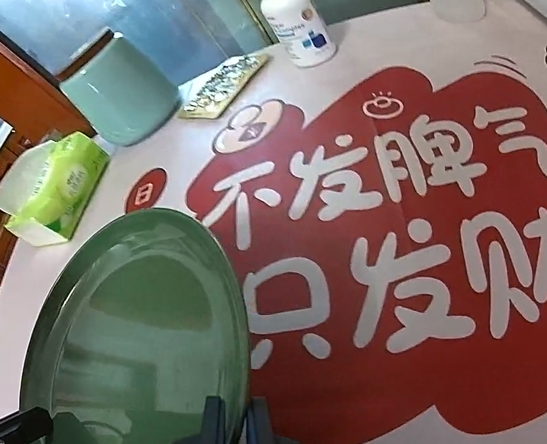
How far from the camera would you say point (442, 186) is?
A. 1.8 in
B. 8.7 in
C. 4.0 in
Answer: B
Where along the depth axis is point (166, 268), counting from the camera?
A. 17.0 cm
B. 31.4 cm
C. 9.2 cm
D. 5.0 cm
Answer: A
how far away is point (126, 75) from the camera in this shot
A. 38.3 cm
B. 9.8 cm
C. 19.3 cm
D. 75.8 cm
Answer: A
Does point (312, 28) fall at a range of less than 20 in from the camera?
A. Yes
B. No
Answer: A
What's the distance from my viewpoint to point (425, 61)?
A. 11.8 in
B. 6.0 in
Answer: A
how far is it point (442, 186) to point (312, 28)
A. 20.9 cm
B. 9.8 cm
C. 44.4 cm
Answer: A
